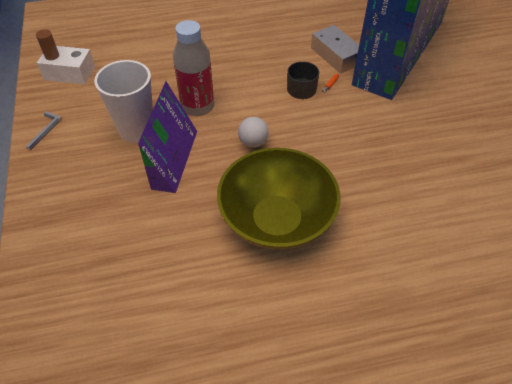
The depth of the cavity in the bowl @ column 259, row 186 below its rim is 43 millimeters.
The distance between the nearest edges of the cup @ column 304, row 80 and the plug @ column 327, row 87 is 8 millimeters.
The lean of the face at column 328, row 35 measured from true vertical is 90°.
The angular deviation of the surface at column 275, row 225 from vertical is 90°.
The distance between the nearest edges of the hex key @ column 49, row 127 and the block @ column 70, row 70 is 67 millimeters.
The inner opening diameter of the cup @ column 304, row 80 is 43 millimeters.
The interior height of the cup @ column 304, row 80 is 29 millimeters.
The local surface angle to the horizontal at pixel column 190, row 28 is 1°.
